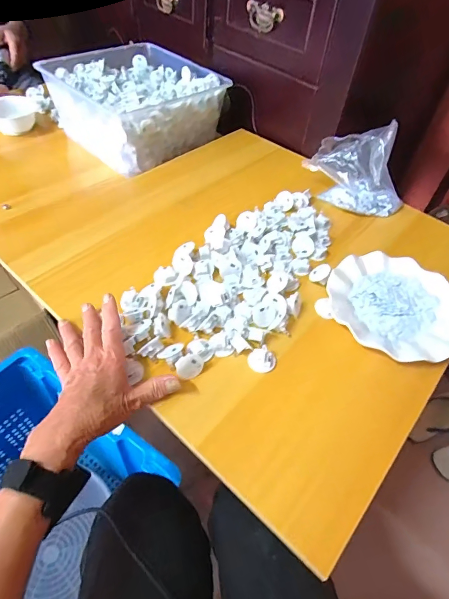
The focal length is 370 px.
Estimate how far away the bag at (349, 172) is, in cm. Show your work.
Opposite edges: (302, 164), (387, 164)
Physical size ≈ 15.3 cm
Size in the image = 387 - 302 = 85 px
Distance from the camera = focal length × physical size / size in the image = 370 × 15.3 / 85 = 66.6 cm
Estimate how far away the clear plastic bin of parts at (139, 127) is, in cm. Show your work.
Opposite edges: (44, 84), (232, 84)
Physical size ≈ 41.7 cm
Size in the image = 232 - 44 = 188 px
Distance from the camera = focal length × physical size / size in the image = 370 × 41.7 / 188 = 82.1 cm
